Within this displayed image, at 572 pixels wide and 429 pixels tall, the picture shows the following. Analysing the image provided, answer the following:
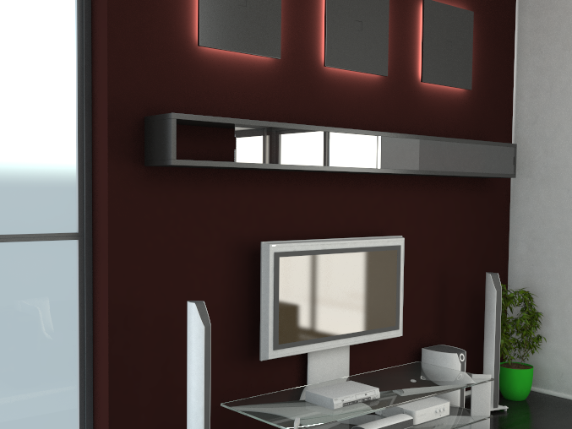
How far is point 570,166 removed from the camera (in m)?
6.76

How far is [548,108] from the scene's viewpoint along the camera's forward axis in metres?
6.91

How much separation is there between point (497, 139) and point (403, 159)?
68.3 inches

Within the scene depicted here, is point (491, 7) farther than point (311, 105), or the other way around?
point (491, 7)

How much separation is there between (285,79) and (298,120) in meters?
0.30

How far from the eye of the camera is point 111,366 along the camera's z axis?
446 centimetres

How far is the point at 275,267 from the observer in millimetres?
5030

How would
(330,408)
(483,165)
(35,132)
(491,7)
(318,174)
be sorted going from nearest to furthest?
(35,132)
(330,408)
(318,174)
(483,165)
(491,7)

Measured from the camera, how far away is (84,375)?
458 centimetres

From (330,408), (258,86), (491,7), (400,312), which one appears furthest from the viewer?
(491,7)

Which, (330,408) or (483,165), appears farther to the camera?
(483,165)

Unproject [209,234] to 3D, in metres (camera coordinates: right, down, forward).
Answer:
(-0.50, 0.13, 4.91)

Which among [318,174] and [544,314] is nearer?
[318,174]

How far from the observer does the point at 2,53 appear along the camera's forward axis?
421cm

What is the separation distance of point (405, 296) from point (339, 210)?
42.2 inches

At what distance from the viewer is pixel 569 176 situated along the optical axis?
677cm

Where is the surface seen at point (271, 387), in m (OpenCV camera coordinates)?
(-0.10, 1.23, 5.30)

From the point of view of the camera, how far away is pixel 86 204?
454 centimetres

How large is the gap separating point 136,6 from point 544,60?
407 centimetres

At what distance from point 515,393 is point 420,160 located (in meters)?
2.37

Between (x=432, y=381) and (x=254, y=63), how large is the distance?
105 inches

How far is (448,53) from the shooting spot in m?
6.42

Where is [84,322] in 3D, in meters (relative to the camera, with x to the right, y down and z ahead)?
(-1.24, 0.66, 4.56)
